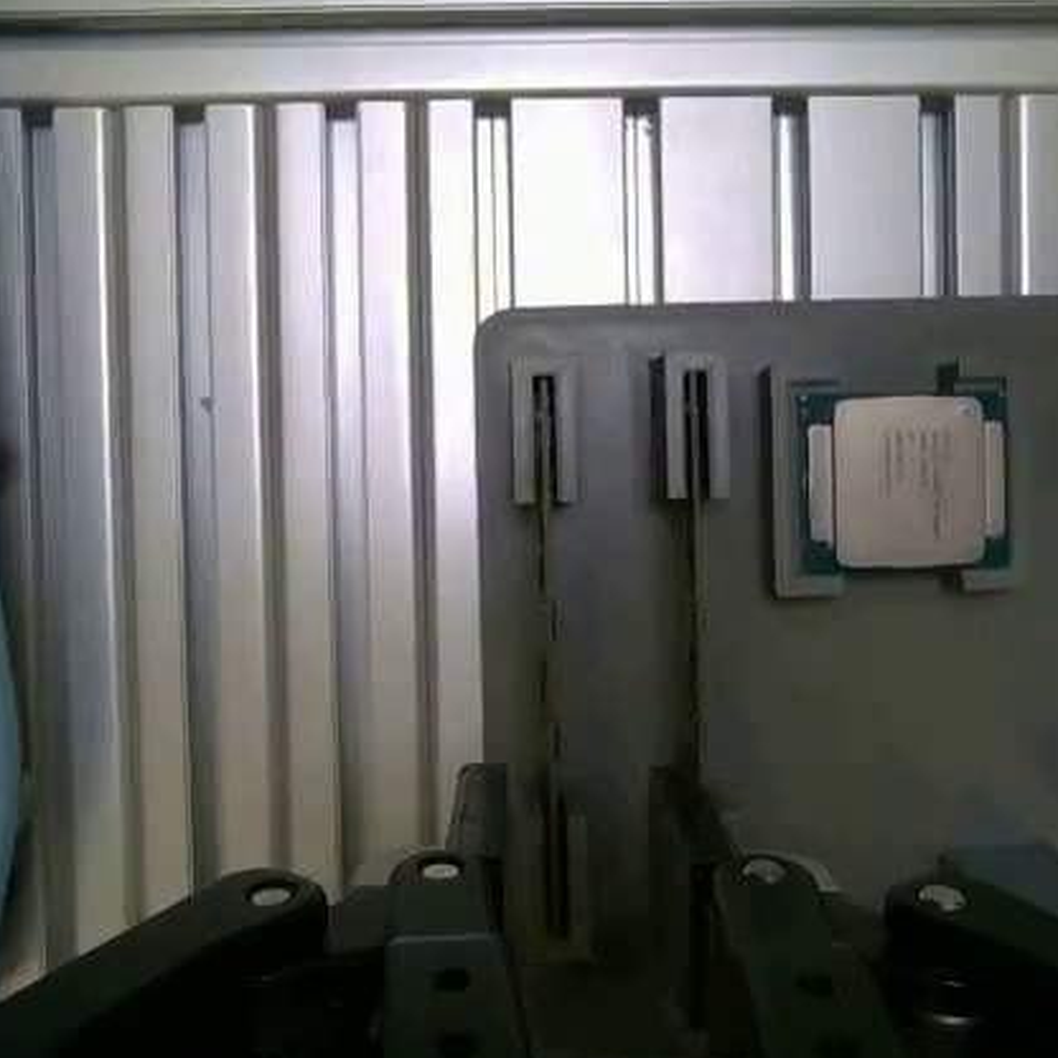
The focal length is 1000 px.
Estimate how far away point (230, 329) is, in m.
0.266
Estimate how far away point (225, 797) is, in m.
0.267
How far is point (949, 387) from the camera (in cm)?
25.3
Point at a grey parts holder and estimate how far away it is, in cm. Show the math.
Location: (899, 721)
Opposite edges: (869, 303), (874, 896)
Size in the image = √((874 - 869)² + (896 - 303)²) = 593 px
Real size ≈ 15.5 cm
Depth = focal length · real size / size in the image = 1000 · 15.5 / 593 = 26.1 cm
